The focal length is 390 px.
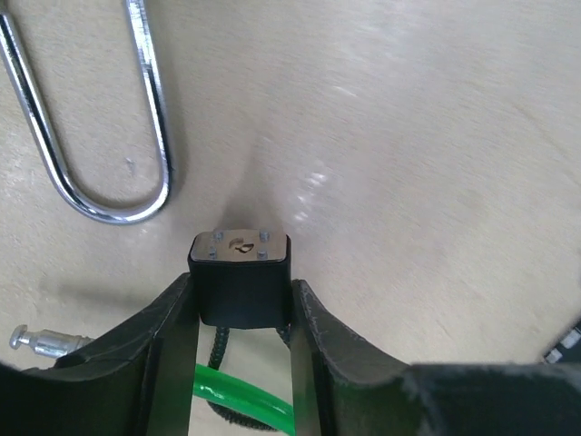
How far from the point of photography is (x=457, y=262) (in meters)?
0.185

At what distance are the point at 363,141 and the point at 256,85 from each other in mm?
45

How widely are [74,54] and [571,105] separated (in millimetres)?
181

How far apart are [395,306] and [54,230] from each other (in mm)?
154

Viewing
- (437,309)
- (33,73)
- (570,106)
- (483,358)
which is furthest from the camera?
(483,358)

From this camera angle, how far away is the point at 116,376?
0.058 m

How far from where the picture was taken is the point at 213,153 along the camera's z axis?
0.465 feet

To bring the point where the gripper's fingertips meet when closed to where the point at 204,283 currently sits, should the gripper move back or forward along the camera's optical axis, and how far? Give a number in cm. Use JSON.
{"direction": "back", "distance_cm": 2.0}

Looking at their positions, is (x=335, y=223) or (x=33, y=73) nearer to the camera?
(x=33, y=73)

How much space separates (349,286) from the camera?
18.2cm

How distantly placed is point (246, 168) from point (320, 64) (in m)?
0.045

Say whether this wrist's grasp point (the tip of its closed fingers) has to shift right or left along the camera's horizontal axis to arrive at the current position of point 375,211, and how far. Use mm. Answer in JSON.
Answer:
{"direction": "right", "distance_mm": 52}

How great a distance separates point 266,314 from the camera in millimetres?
134

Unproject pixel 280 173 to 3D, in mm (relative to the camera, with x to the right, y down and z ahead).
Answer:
(-4, -17, 150)

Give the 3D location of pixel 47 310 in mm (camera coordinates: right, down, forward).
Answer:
(-105, 40, 161)

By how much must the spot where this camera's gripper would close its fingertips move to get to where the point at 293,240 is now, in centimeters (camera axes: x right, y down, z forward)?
(1.8, -1.6, 1.8)

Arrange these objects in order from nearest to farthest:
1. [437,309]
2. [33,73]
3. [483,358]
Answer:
[33,73] < [437,309] < [483,358]

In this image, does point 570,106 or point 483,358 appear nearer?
point 570,106

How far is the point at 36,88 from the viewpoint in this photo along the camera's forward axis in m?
0.121

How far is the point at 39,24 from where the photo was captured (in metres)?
0.114

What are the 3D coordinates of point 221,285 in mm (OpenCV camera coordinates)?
(-23, 22, 127)

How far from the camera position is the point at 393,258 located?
0.584 feet

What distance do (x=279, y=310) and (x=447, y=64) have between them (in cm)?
10.4

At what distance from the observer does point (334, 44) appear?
5.17 inches

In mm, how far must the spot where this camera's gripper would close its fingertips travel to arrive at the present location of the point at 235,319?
16

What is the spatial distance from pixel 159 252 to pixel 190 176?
0.036 meters

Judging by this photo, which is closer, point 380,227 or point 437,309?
point 380,227
